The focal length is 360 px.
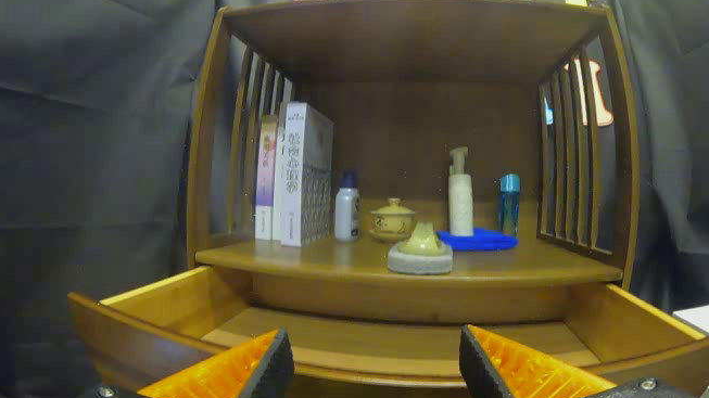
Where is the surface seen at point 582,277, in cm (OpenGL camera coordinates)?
(25.6, -10.5, -33.5)

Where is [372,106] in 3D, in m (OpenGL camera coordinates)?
(0.038, 0.225, -0.733)

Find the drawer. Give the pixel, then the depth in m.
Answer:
(384, 343), 0.406 m

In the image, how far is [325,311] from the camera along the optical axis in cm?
49.8

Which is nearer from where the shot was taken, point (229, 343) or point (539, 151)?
point (229, 343)

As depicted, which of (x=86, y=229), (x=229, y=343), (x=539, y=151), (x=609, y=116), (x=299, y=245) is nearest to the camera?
(x=229, y=343)

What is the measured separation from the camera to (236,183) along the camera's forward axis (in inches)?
20.88

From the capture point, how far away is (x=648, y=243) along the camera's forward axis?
91.4 cm

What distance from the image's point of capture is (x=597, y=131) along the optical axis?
0.41m

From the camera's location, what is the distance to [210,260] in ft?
1.35

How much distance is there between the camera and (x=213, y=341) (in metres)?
0.38

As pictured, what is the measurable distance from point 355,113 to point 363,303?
457mm

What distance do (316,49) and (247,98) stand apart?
15.2cm

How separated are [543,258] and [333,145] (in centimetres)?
49.0

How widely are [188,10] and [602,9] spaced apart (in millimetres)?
1351

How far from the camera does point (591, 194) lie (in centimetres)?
42.0

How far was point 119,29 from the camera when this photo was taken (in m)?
0.80

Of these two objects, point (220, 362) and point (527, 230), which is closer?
point (220, 362)
